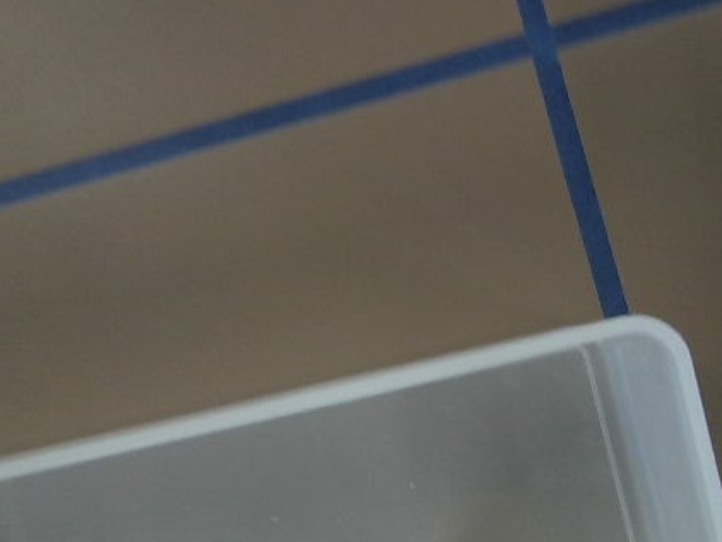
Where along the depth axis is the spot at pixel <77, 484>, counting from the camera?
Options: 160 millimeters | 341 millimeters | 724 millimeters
341 millimeters
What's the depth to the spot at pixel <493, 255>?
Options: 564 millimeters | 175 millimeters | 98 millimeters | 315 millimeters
315 millimeters
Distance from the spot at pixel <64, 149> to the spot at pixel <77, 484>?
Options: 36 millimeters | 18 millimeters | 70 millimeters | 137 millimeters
137 millimeters
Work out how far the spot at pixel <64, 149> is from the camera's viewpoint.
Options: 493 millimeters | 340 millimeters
340 millimeters
